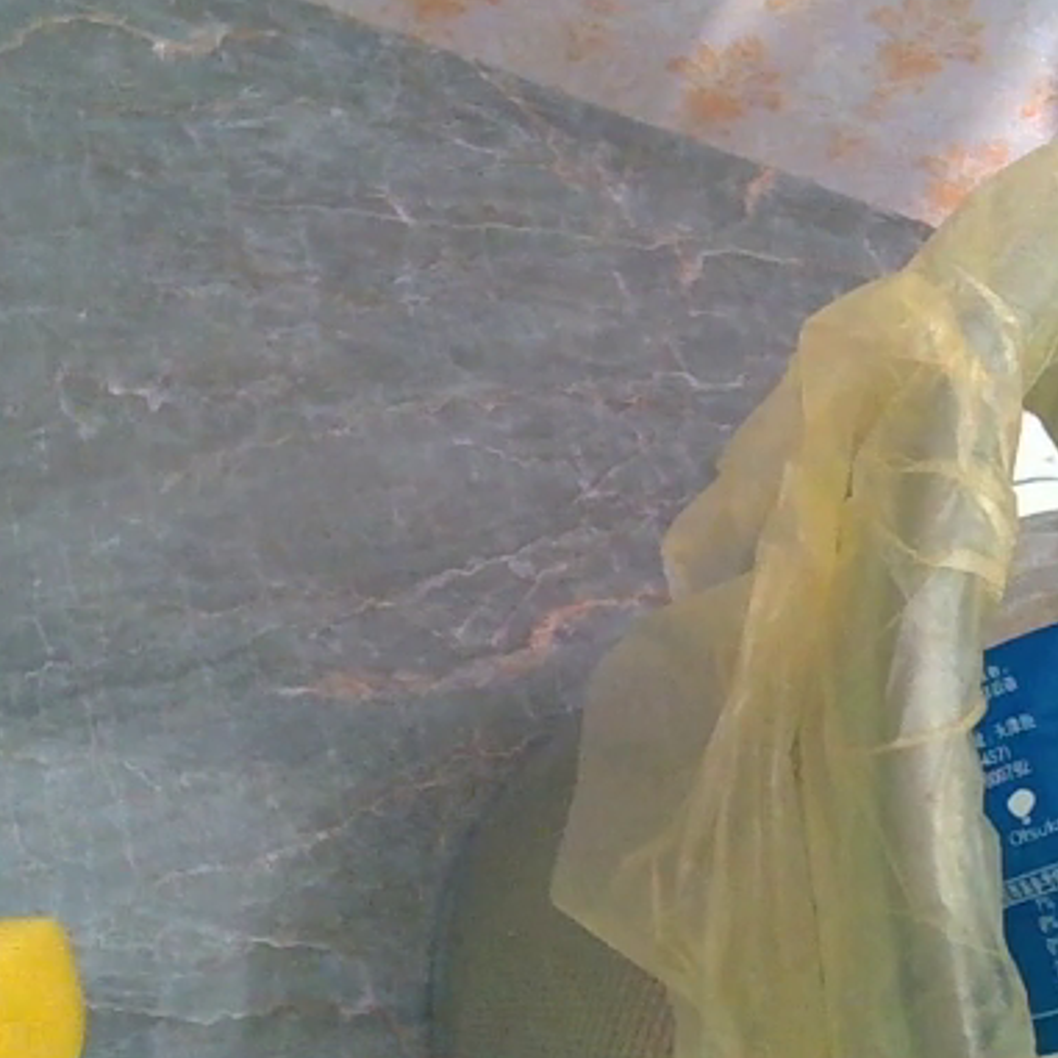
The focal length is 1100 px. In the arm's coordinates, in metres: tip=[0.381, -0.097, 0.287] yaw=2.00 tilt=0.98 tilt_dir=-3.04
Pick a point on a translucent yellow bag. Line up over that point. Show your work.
Translucent yellow bag: pixel (831, 706)
Going straight down, the gripper lands at: (220, 1032)
Gap right in the picture ≈ 0.031 m
Gap up in the picture ≈ 0.027 m
Picture right, in the arm's axes = (cos(yaw), sin(yaw)) = (cos(2.00), sin(2.00)) = (-0.416, 0.909)
Picture up, in the arm's axes = (-sin(yaw), cos(yaw)) = (-0.909, -0.416)
Move = gap right × picture right + gap up × picture up = 0.031 × (-0.416, 0.909) + 0.027 × (-0.909, -0.416) = (-0.037, 0.017) m
Goal = tip + move = (0.381, -0.097) + (-0.037, 0.017) = (0.344, -0.080) m
Length of the move = √((-0.037)² + 0.017²) = 0.041 m
Lined up already (within 0.02 m)? 0.041 ≥ 0.02, so no
